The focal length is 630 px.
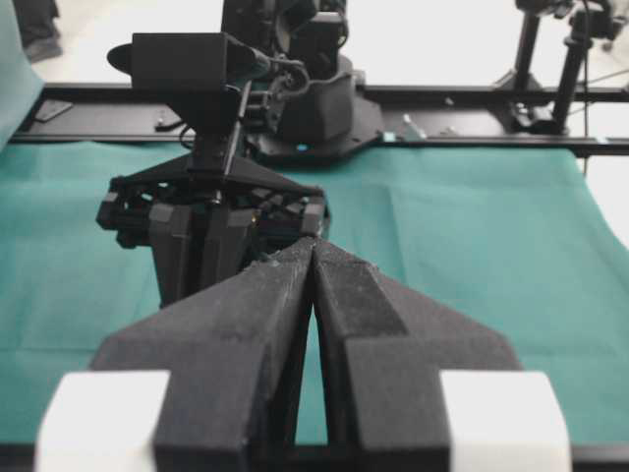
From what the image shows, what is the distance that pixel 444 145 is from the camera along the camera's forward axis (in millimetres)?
751

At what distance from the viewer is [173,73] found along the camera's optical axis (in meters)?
0.294

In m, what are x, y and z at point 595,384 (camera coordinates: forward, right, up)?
(0.466, 0.219, -0.115)

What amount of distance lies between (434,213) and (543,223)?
107 millimetres

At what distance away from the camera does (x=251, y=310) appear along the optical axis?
7.4 centimetres

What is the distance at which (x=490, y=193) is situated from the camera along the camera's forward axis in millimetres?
670

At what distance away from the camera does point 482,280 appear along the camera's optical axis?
1.820 feet

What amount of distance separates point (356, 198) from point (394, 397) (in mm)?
612

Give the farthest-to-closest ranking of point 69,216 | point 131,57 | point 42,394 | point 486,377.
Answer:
1. point 69,216
2. point 42,394
3. point 131,57
4. point 486,377

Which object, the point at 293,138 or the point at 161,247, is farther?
the point at 293,138

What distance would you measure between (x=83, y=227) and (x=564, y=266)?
18.15 inches

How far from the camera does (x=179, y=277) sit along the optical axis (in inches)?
12.60

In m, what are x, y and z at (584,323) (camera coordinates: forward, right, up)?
(0.517, 0.233, -0.076)

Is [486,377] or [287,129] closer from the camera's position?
[486,377]

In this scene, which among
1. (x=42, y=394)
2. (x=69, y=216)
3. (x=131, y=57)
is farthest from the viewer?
(x=69, y=216)

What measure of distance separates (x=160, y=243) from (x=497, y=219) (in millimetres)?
409

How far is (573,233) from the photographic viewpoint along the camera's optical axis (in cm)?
61.5

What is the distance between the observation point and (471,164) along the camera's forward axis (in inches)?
28.28

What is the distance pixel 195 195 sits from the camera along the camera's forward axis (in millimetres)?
349

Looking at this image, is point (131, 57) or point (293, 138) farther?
point (293, 138)

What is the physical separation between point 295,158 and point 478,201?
0.205 m

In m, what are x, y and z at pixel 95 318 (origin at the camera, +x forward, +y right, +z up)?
(0.518, -0.172, -0.072)

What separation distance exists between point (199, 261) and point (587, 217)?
1.507ft
